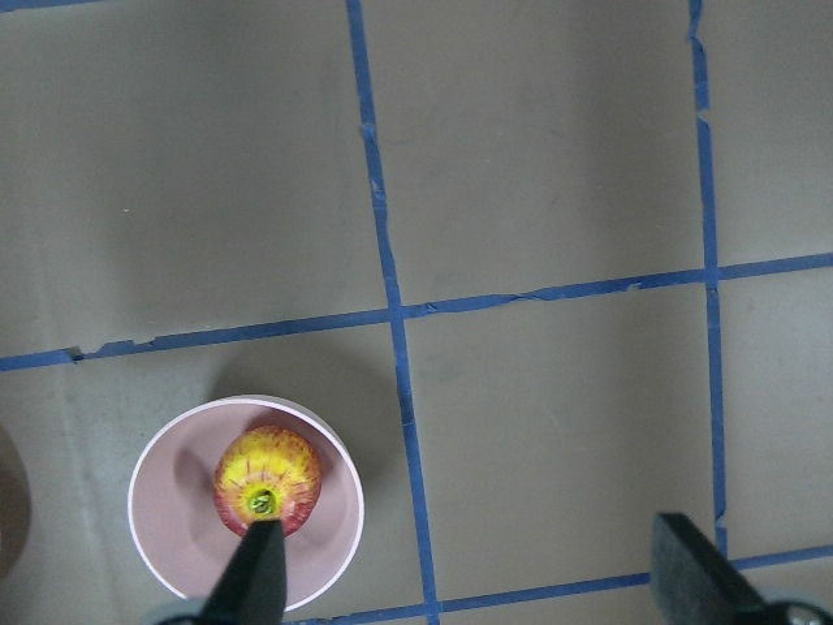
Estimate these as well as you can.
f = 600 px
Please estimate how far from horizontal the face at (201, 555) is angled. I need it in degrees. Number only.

74

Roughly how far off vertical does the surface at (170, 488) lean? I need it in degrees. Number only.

30

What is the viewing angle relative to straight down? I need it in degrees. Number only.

10

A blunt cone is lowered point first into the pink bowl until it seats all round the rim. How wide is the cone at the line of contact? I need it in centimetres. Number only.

14.4

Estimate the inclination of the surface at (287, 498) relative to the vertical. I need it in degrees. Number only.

77

